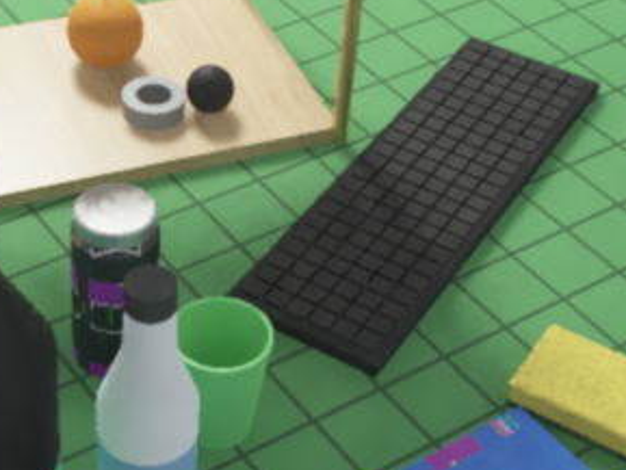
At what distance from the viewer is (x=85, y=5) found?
1328 millimetres

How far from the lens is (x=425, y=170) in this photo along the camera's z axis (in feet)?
4.22

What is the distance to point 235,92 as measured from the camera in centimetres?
135.1

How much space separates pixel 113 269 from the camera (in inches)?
40.26

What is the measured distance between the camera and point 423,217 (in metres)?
1.24

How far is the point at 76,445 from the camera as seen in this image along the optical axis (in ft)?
3.45

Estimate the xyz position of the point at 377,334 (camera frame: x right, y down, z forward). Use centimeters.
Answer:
(4.7, 7.3, 113.7)

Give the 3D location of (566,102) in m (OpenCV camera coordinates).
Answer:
(0.224, -0.117, 1.375)

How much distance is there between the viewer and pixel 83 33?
1322mm

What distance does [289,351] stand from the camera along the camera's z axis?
1.14 m
